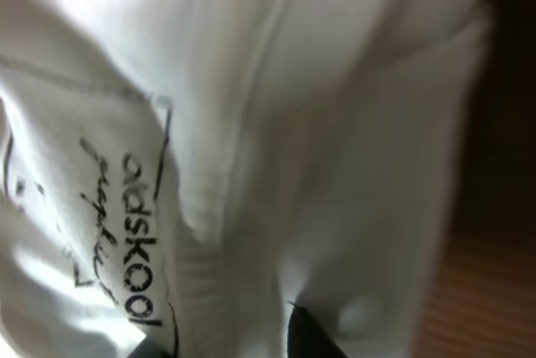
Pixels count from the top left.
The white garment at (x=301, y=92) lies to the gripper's right.
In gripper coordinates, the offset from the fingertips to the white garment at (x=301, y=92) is 1.4 cm right, 5.9 cm up and 1.5 cm forward.
